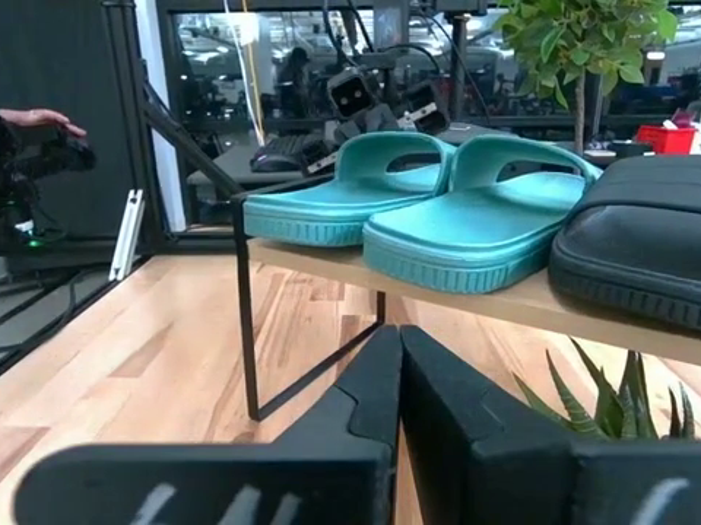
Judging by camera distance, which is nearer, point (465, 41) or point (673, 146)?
point (465, 41)

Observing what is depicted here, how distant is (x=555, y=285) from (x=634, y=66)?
514 millimetres

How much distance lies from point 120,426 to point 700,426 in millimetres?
453

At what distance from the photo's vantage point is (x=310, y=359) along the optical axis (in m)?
0.473

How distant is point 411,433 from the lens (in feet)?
0.290

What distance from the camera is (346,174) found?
1.291 ft

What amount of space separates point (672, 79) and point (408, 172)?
4249 mm

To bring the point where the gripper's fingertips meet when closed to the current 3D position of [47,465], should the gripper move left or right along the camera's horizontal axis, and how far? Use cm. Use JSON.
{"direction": "left", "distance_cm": 3.5}

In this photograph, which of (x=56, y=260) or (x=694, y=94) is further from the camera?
(x=694, y=94)

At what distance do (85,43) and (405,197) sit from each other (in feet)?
11.843

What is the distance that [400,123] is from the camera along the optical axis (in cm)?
58.5

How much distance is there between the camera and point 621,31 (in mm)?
533

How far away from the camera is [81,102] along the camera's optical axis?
3.148 m

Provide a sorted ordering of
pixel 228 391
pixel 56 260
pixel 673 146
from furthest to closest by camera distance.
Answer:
pixel 673 146, pixel 56 260, pixel 228 391

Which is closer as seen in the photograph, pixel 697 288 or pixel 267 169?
pixel 697 288

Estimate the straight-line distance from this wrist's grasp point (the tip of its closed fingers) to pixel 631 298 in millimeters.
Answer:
138

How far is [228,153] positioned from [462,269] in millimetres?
1320

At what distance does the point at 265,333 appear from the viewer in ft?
1.738

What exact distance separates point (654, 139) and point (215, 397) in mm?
2681

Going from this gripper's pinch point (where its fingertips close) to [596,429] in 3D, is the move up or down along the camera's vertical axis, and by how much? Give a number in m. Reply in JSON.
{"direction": "down", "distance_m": 0.059}

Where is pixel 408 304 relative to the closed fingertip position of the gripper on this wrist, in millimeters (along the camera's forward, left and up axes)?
(488, -61, -34)

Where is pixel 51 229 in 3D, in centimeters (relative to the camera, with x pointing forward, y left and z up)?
(84.2, 52.8, 5.8)

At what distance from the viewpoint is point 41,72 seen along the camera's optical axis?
9.594 ft

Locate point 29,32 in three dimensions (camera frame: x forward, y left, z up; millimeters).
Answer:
(2851, 1921, 1378)

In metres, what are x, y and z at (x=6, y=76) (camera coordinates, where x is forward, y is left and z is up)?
(2.770, 2.001, 1.083)

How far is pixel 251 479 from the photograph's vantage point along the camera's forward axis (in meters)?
0.035

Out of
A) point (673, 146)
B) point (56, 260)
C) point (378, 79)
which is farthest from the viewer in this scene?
point (673, 146)
